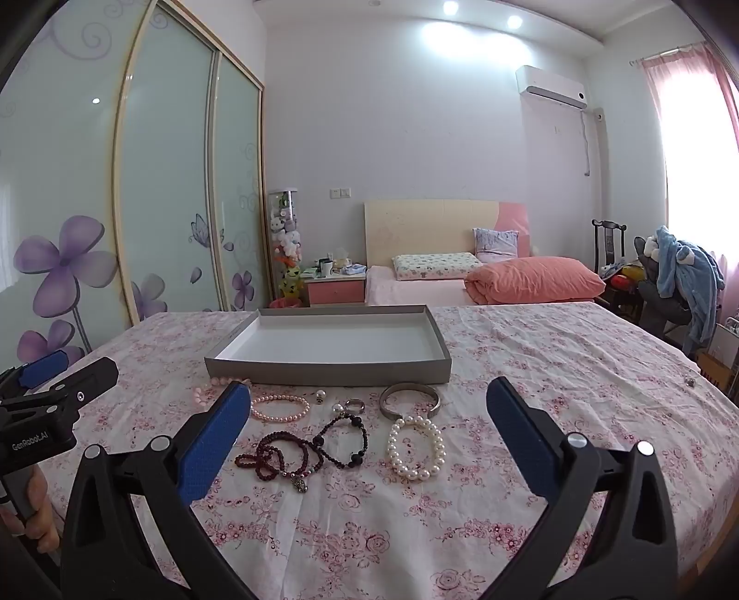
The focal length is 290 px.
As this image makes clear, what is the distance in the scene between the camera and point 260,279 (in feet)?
7.479

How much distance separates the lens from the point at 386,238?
2.328 meters

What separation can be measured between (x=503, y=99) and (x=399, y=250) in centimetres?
184.9

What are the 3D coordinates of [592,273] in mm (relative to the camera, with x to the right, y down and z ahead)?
(1172, -136, 1154)

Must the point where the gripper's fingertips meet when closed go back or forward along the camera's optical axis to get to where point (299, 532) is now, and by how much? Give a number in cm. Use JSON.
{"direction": "forward", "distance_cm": 2.0}

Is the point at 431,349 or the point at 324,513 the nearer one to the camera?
the point at 324,513

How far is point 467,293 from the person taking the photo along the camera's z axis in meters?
1.651

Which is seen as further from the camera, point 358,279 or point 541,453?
point 358,279

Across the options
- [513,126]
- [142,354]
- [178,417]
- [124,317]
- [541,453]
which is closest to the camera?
[541,453]

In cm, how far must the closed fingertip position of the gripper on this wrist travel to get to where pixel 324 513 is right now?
13.5

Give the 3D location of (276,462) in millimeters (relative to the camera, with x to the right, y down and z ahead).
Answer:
(-84, 148, 220)

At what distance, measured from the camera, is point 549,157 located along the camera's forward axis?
7.016ft

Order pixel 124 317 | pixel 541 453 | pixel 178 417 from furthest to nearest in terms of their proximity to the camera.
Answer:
1. pixel 124 317
2. pixel 178 417
3. pixel 541 453

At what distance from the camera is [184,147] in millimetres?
1141

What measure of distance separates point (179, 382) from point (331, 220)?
218.5 centimetres

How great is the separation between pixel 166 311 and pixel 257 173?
1.538m

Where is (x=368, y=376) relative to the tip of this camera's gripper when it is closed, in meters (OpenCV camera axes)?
(-0.001, 0.055, 0.200)

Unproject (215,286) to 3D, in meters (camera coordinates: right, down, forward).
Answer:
(-0.951, -0.083, 1.588)

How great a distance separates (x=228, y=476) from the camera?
0.195 m

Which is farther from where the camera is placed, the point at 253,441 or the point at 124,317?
the point at 124,317

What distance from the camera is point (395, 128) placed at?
2.132 meters

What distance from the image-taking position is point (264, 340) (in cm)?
46.9

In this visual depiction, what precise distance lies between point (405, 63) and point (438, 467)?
289.0 centimetres

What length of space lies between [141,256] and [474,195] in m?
2.457

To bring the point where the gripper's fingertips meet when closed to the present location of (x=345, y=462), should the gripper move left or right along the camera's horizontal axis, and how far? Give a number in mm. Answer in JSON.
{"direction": "left", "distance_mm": 22}

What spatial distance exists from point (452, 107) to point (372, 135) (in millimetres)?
800

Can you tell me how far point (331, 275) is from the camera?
2.204 m
